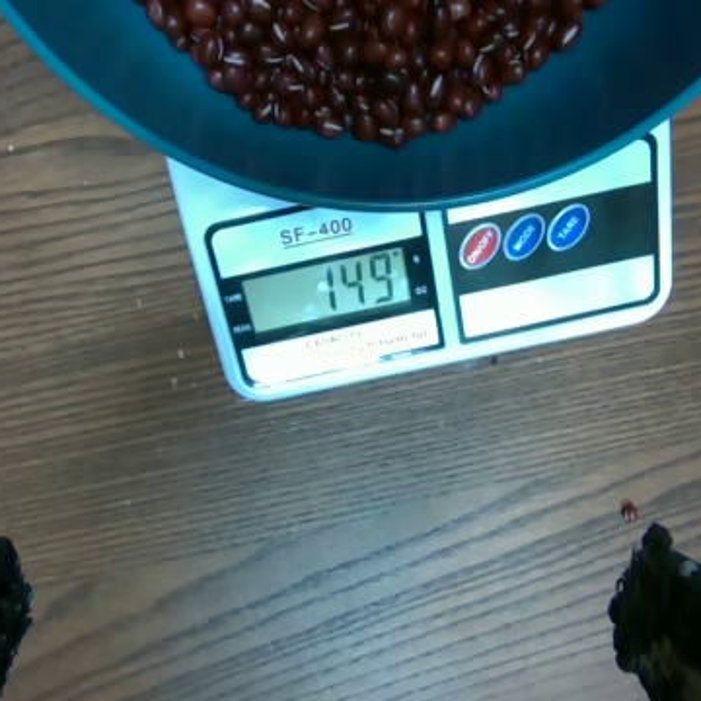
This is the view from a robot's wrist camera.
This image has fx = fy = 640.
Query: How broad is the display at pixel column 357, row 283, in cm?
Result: 1.7 centimeters
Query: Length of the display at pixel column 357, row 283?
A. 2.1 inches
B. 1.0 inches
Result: A
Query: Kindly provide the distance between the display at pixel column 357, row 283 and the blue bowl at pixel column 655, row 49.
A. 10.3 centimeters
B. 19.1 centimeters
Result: A
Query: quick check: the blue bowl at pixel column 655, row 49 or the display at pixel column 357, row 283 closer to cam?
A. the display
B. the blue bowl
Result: B
